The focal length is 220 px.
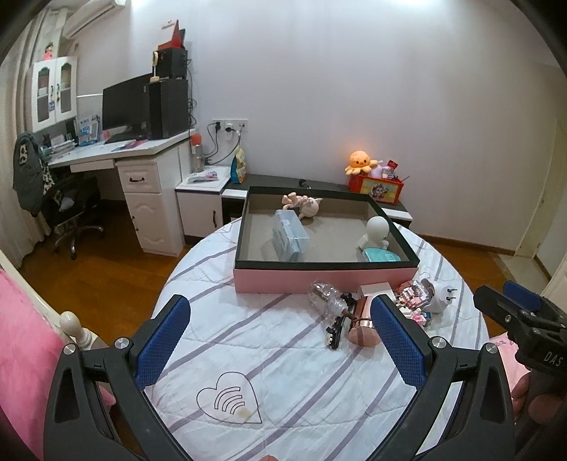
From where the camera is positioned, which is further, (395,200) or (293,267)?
(395,200)

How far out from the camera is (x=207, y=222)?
1.33 m

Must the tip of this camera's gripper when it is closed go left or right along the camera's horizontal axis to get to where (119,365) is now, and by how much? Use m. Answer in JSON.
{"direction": "left", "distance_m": 0.053}

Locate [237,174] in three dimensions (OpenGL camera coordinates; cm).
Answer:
(-25.9, 36.7, -132.3)

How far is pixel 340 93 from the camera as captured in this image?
1145 mm

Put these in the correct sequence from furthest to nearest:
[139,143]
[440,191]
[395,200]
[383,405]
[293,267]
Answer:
1. [440,191]
2. [395,200]
3. [139,143]
4. [293,267]
5. [383,405]

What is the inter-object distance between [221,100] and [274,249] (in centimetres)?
130.0

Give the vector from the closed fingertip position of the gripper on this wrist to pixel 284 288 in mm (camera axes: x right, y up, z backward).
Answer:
(9, -42, -165)

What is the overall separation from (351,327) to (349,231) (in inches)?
9.41

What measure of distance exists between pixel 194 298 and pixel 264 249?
0.483 ft

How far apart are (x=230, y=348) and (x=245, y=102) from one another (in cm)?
141.9

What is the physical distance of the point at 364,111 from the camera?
119.3 centimetres

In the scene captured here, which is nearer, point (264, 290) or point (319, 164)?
point (264, 290)

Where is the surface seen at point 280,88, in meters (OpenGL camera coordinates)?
(0.010, 0.911, -1.167)

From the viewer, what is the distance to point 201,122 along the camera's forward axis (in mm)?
1320

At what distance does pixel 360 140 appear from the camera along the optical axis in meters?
1.31

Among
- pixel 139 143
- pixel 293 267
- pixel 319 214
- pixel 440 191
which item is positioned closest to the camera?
pixel 293 267

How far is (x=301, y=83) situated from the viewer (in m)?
1.14

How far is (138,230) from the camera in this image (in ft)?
4.00

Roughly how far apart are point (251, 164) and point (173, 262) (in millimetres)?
847

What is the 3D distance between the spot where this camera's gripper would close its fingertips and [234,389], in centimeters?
14.5

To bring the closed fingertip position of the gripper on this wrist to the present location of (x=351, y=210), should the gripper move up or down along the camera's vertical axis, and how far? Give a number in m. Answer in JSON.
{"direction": "up", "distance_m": 0.087}

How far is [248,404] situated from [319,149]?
144.7 centimetres

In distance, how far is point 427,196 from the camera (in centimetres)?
146.0

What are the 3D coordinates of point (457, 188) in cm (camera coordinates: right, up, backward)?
(153.2, 37.8, -137.5)

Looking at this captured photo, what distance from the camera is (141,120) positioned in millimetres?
1162

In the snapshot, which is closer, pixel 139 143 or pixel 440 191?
pixel 139 143
